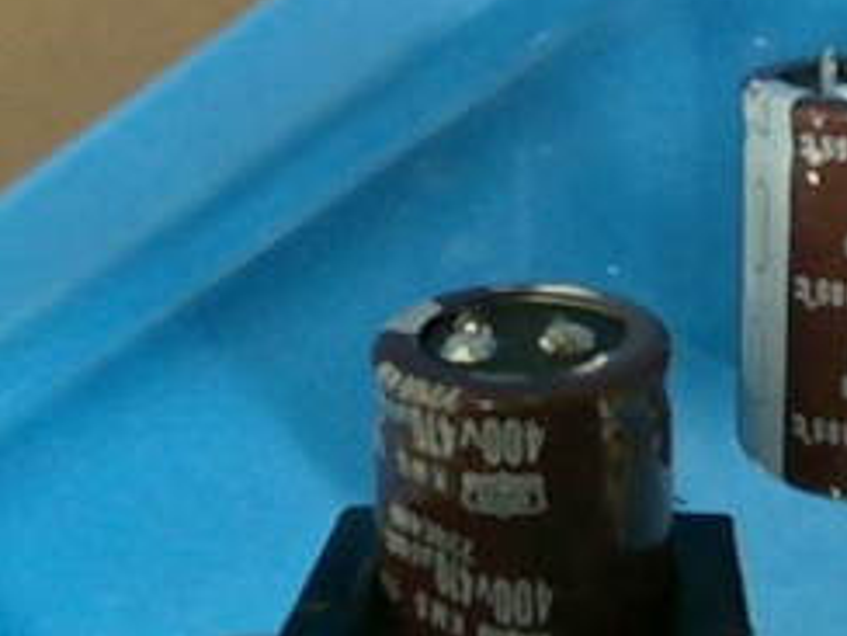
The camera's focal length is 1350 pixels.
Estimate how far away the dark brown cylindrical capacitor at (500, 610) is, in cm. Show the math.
True span ≈ 2.8 cm
Opposite edges: (392, 613), (666, 606)
Apparent span = √((666 - 392)² + (613 - 606)²) = 274 px
Depth = focal length × true span / apparent span = 1350 × 2.8 / 274 = 13.8 cm
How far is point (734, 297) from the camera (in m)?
0.176
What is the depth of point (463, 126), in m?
0.174
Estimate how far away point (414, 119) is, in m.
0.170
